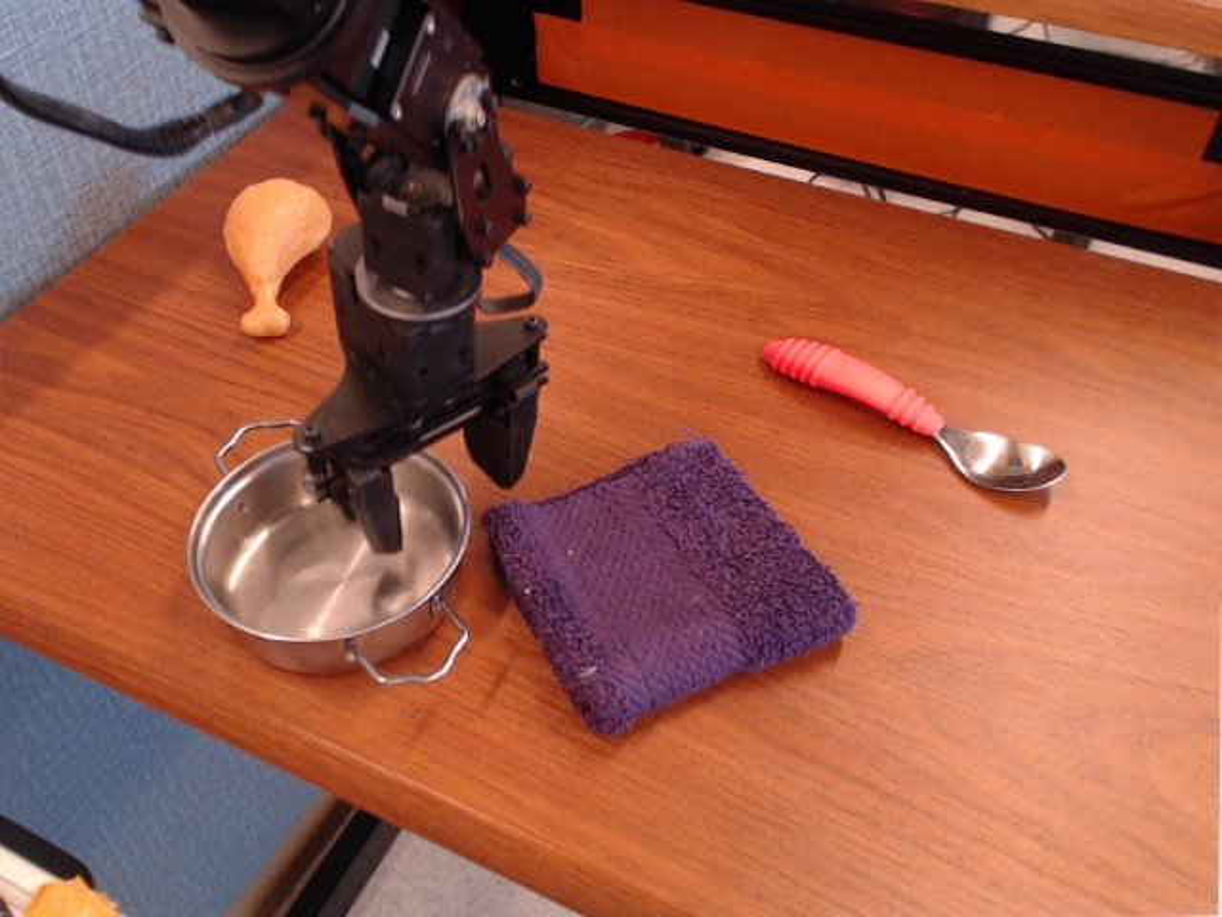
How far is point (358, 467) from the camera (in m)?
0.39
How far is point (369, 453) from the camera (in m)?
0.39
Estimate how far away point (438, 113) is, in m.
0.30
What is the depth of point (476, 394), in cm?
42.1
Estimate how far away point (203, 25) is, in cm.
24.0
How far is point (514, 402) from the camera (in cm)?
42.0
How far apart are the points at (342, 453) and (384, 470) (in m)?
0.01
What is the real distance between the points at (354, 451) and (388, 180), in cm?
9.5
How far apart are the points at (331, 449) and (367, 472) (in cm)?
1.5
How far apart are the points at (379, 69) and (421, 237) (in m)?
0.06
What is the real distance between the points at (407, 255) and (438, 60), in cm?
7.0
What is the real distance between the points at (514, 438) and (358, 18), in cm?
20.9
